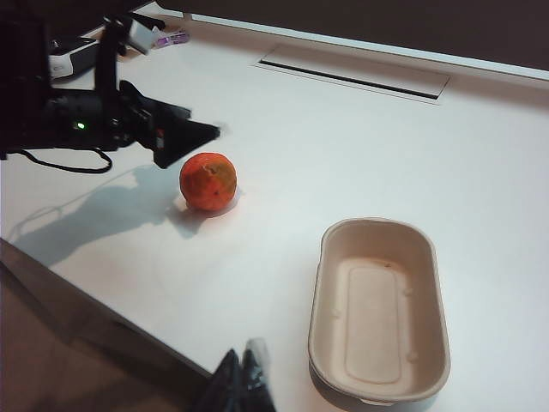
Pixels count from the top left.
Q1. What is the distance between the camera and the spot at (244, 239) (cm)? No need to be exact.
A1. 48

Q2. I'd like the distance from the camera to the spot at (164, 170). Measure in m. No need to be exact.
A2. 0.59

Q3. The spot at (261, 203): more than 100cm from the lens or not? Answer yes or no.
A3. no

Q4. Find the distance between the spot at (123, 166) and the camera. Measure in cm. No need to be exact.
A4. 61

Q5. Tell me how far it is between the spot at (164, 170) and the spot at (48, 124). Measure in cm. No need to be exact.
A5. 24

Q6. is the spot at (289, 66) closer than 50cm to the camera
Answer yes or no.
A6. no

